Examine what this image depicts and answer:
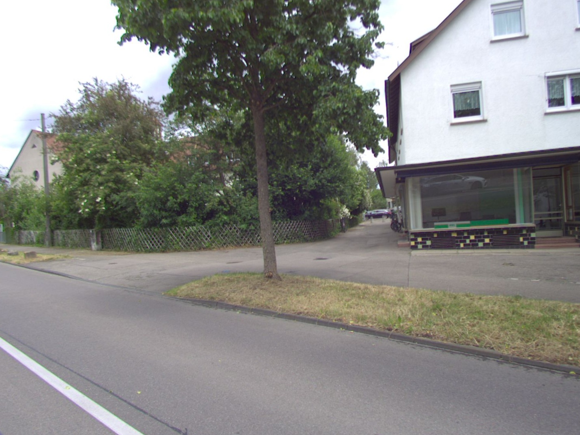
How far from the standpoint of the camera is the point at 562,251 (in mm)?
11963

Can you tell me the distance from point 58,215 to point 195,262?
17.5m

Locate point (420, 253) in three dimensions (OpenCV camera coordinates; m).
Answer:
(4.40, 1.18, 13.50)

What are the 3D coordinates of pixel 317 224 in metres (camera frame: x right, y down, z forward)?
(1.59, 0.40, 23.31)

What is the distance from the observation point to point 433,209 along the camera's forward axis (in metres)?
17.6

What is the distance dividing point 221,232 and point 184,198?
2394mm

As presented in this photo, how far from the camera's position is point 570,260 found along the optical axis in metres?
9.91

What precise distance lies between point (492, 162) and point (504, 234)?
7.89 ft

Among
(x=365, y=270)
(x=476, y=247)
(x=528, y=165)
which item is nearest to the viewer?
(x=365, y=270)

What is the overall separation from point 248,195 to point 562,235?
14.3 metres

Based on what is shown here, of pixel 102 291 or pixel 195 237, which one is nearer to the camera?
pixel 102 291

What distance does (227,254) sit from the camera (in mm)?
17901

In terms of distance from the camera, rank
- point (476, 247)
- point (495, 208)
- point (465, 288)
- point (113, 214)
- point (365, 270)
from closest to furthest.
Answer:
point (465, 288), point (365, 270), point (476, 247), point (495, 208), point (113, 214)

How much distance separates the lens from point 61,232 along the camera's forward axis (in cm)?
2730

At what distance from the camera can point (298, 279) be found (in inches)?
338

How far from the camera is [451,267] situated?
10050 millimetres

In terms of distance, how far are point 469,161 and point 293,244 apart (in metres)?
10.4

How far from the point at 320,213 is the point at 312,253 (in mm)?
8371

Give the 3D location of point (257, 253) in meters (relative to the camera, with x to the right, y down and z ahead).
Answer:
(-1.38, 1.49, 17.22)

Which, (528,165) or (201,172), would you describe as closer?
(528,165)

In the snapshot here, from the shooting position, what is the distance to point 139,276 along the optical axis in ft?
40.6

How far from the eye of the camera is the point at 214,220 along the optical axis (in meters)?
19.9

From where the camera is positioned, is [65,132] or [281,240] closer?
[281,240]
